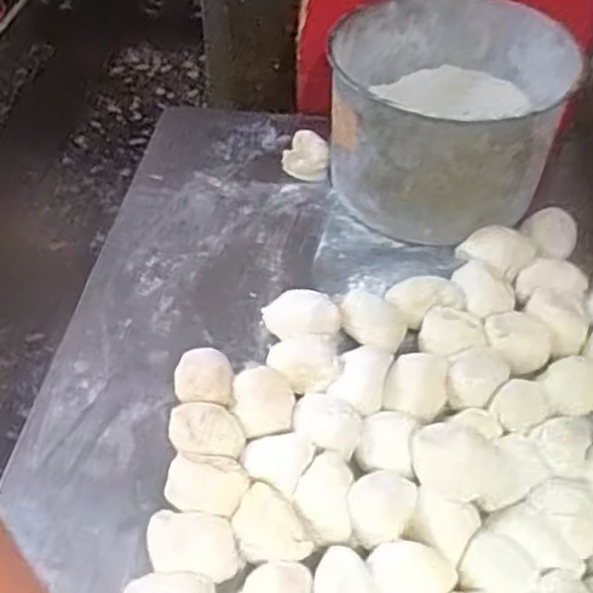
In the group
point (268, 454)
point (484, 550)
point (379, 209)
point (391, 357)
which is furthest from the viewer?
point (379, 209)

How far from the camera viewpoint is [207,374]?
525mm

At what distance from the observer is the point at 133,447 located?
0.524 metres

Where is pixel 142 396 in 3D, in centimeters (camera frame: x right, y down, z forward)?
(-11.9, 7.7, 55.1)

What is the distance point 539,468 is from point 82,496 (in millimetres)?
314

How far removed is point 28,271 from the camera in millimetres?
2048

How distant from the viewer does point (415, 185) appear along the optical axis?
0.596 metres

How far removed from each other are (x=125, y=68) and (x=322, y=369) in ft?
6.636

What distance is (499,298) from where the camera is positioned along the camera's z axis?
58.5 cm

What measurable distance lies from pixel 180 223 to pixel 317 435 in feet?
0.887

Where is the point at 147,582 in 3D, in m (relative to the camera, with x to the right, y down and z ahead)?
(-0.092, 0.176, 0.437)

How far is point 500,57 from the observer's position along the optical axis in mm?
688

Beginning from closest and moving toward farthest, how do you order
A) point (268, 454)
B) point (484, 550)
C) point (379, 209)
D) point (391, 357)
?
point (484, 550) → point (268, 454) → point (391, 357) → point (379, 209)

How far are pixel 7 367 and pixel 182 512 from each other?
4.108 feet

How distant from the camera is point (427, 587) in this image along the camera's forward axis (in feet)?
1.393

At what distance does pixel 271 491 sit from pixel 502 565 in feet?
0.487

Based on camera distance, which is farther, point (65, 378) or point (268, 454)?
point (65, 378)

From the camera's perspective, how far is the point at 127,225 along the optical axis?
67.9 cm

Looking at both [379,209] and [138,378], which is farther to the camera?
[379,209]

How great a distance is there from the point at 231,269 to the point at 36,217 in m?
1.570

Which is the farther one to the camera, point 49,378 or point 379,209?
point 379,209

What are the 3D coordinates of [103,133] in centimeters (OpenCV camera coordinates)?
(-57.6, -48.5, 215.0)

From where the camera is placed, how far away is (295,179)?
0.718m
